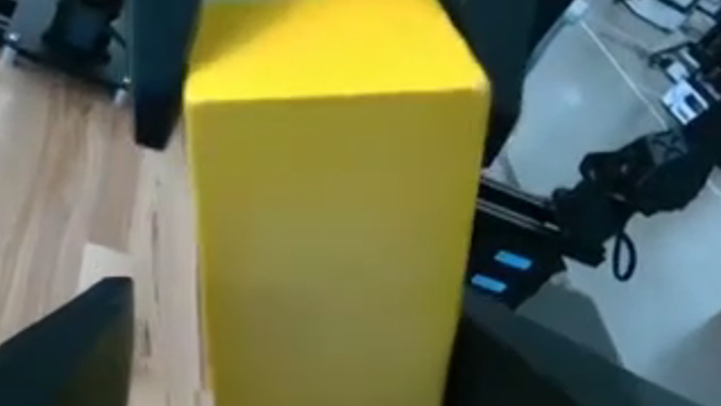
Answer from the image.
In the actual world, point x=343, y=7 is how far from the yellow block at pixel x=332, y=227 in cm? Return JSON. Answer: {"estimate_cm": 2.8}
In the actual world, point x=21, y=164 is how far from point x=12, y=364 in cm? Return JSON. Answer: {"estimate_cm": 51.9}
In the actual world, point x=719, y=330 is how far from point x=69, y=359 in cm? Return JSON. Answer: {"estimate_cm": 369.0}
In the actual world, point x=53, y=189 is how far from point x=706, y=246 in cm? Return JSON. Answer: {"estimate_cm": 396.5}
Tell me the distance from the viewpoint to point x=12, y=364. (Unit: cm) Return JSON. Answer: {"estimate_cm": 7.0}
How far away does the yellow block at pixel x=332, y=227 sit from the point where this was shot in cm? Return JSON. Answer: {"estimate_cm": 8.1}
